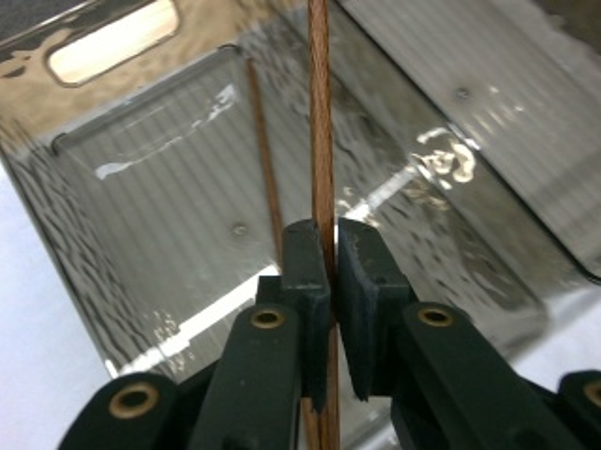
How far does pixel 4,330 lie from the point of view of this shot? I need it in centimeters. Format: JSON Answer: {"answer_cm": 23.1}
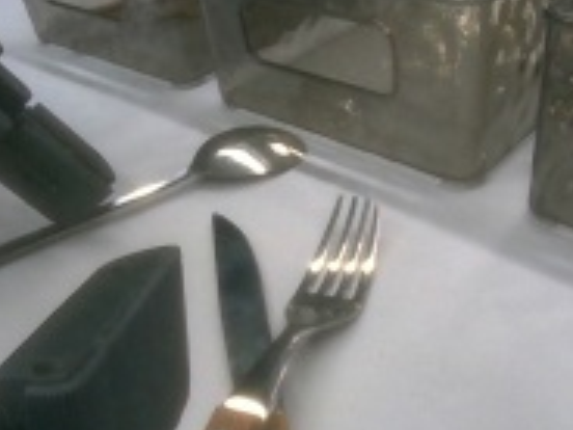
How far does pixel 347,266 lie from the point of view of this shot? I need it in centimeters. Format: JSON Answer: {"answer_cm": 24.1}
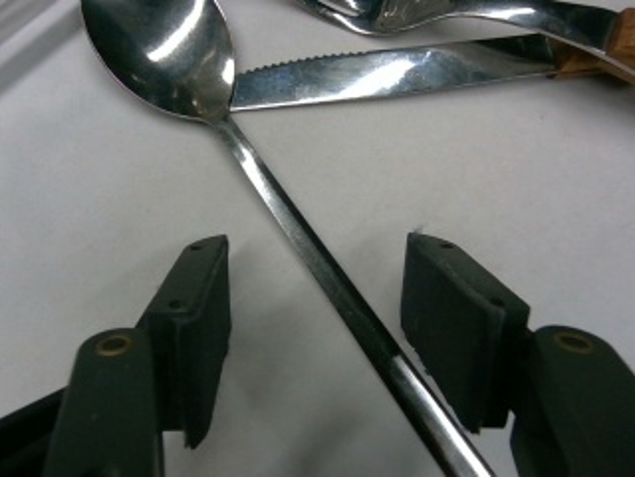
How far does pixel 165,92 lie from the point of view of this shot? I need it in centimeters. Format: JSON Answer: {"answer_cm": 11.7}
